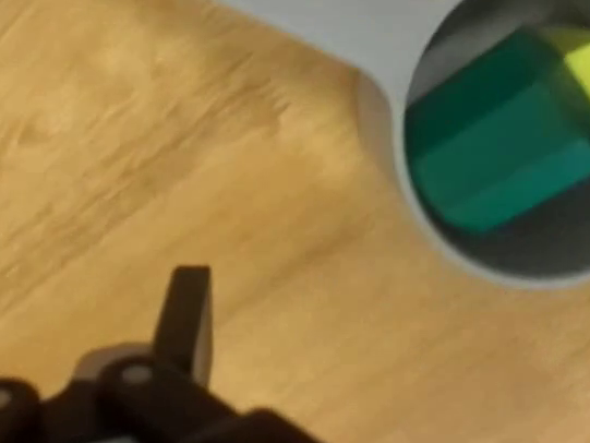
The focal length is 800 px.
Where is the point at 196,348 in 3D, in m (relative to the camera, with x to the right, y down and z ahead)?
(-0.016, 0.020, 0.128)

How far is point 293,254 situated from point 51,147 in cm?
8.1

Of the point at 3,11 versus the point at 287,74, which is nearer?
the point at 3,11

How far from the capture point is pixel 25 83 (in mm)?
221

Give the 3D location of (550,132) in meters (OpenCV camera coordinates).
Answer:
(0.064, -0.022, 0.202)

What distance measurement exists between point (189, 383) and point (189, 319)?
0.020 metres

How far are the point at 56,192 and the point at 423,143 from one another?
10.7cm

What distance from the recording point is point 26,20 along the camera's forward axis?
0.216 meters

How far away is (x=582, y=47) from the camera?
20.8cm

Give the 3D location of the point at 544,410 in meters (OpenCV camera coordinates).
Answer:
(0.090, 0.068, 0.293)

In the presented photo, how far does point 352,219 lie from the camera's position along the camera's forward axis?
25.4cm

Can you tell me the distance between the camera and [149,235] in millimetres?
242

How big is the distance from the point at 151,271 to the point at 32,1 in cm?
8.6

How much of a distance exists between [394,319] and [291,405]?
45mm

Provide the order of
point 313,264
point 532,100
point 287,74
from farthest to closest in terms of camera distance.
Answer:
point 313,264 → point 287,74 → point 532,100

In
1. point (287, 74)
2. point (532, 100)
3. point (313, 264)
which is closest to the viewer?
point (532, 100)

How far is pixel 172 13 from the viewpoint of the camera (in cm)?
22.3

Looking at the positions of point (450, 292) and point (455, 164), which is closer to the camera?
point (455, 164)

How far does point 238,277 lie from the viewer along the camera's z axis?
25.3 centimetres

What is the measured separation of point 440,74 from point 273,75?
50 millimetres

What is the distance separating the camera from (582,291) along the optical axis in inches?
11.00

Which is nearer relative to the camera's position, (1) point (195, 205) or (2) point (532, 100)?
(2) point (532, 100)

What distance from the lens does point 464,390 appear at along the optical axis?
0.283 meters
